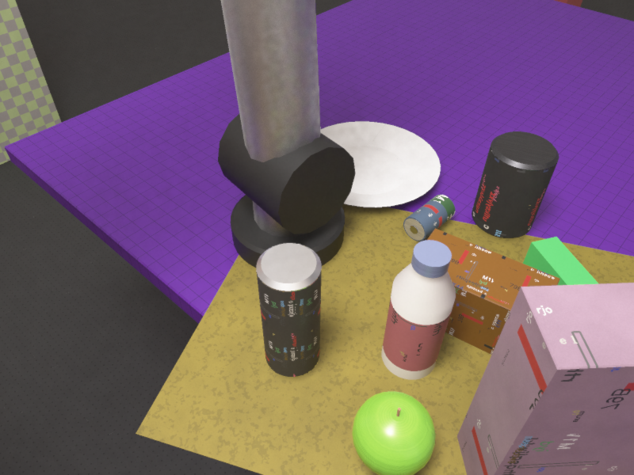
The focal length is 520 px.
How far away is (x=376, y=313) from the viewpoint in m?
0.554

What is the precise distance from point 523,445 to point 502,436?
0.057 ft

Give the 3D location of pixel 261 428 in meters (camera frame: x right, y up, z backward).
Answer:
(-0.049, -0.169, -0.462)

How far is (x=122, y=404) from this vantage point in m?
1.152

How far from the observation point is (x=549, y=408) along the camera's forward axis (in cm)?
30.8

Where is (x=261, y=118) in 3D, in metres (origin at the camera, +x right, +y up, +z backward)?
(-0.051, 0.110, -0.481)

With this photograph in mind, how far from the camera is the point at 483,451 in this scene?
39.4 centimetres

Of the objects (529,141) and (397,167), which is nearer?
(529,141)

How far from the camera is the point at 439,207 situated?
63.1 cm

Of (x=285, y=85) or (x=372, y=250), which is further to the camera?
(x=372, y=250)

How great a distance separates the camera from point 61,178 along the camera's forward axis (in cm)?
71.7

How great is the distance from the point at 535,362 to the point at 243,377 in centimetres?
28.4

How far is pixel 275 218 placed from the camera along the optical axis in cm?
53.2

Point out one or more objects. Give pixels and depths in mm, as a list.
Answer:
- can (513, 184): 580 mm
- battery (429, 218): 618 mm
- plate (385, 162): 743 mm
- bottle (418, 312): 429 mm

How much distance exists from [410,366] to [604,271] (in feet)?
0.925

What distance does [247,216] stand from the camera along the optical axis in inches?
24.07

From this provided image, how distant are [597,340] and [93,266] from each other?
1394mm

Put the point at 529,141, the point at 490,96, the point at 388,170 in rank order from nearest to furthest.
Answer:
1. the point at 529,141
2. the point at 388,170
3. the point at 490,96
